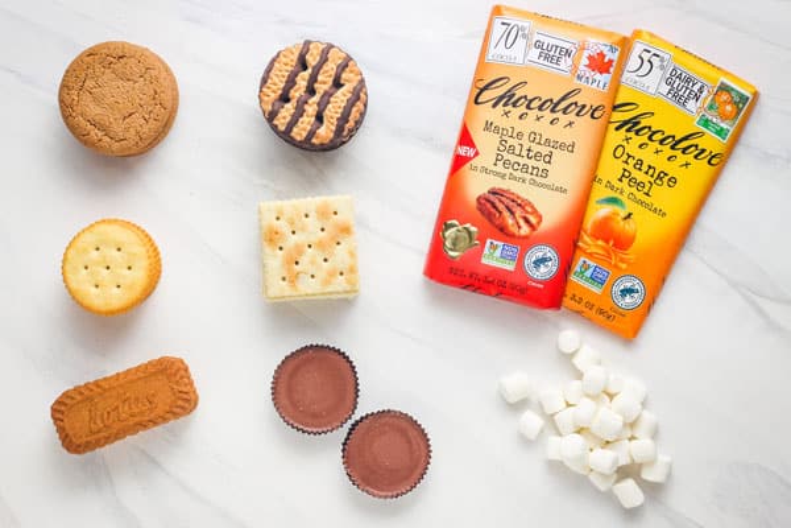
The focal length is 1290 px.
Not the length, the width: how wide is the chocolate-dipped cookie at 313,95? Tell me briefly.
Roughly 5.5cm.
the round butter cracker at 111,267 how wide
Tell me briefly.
The round butter cracker at 111,267: about 4.9cm.
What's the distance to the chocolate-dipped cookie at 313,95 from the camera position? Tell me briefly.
About 63.4cm from the camera.
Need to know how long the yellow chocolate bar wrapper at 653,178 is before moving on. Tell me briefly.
About 13.9cm, I think.
